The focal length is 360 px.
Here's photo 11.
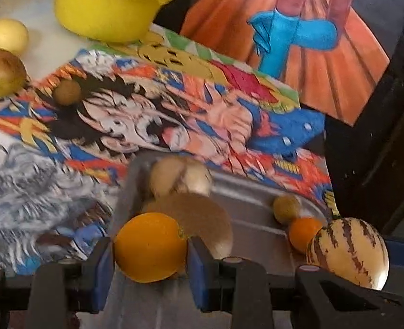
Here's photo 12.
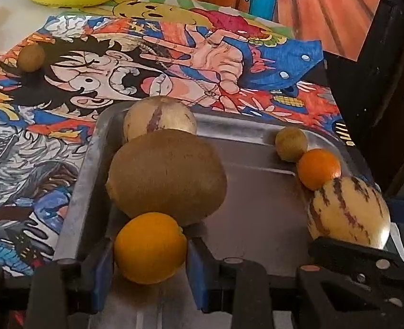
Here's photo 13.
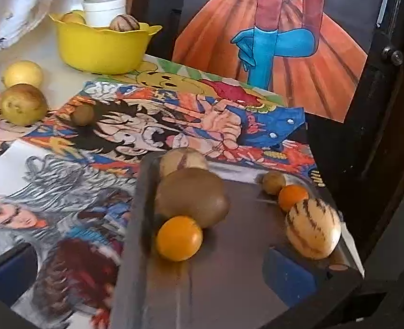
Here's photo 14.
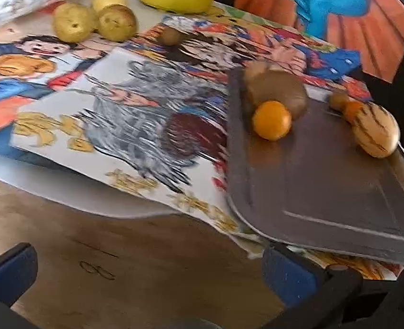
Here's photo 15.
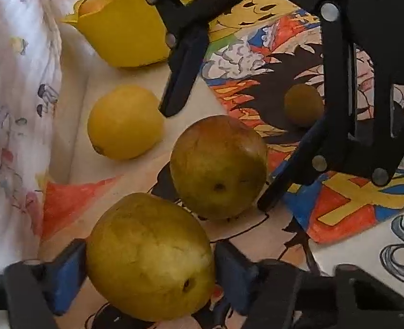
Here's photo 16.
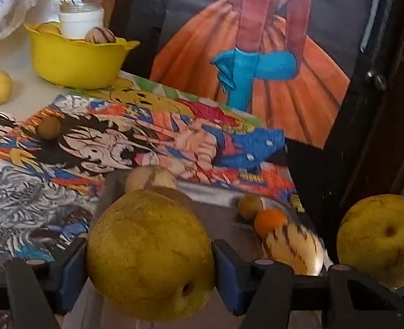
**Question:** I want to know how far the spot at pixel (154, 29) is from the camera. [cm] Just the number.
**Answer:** 93.4

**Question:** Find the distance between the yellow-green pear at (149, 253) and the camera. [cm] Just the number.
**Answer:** 12.4

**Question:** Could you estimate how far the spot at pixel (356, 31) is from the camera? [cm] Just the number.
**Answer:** 96.6

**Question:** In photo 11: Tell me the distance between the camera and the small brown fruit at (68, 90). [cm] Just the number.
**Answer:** 34.4

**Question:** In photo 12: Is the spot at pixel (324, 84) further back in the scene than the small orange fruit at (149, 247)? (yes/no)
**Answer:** Yes.

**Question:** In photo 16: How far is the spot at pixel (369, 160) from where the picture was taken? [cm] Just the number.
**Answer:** 104.6

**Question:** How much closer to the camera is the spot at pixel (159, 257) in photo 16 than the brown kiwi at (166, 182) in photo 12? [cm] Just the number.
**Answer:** 5.2

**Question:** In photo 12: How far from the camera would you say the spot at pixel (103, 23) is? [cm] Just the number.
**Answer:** 41.9

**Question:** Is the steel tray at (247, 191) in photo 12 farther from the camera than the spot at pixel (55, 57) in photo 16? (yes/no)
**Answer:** No.

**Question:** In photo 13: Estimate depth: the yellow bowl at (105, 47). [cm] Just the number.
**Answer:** 58.0

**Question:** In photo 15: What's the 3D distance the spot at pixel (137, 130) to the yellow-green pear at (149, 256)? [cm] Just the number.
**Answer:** 14.3

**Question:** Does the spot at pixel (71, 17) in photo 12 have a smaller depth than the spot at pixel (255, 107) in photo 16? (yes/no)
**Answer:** Yes.

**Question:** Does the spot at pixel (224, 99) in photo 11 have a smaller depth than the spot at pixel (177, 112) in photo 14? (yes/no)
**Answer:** No.

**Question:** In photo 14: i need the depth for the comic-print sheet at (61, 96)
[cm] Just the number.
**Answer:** 28.4

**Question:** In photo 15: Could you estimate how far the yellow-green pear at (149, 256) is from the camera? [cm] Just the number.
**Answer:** 12.4

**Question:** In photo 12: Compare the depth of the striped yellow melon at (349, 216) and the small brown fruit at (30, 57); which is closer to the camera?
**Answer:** striped yellow melon

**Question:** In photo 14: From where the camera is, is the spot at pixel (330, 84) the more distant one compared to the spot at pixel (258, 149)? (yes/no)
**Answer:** Yes.

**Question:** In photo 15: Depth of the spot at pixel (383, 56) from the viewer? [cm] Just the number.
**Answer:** 11.2

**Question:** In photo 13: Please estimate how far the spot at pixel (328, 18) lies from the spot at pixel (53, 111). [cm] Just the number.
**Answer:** 85.6

